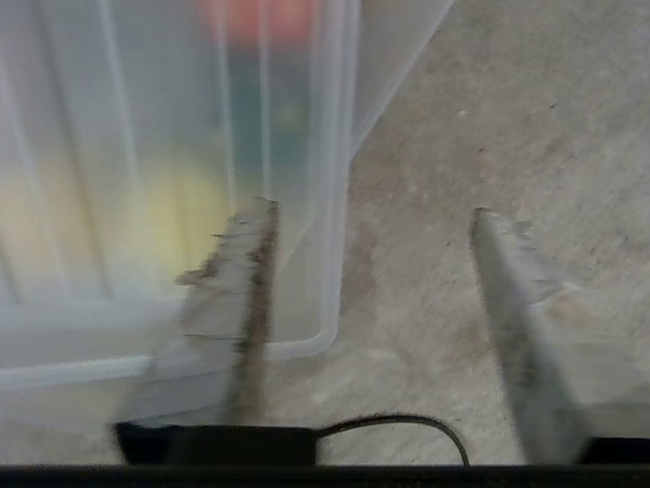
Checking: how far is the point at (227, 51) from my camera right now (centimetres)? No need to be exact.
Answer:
~23 cm
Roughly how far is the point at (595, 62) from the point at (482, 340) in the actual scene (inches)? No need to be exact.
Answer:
~9 in
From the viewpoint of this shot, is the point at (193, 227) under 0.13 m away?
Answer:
No
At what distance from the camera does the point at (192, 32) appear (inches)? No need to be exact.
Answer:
~9 in
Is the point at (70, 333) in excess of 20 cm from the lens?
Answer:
Yes
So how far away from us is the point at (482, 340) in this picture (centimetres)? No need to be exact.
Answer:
~38 cm
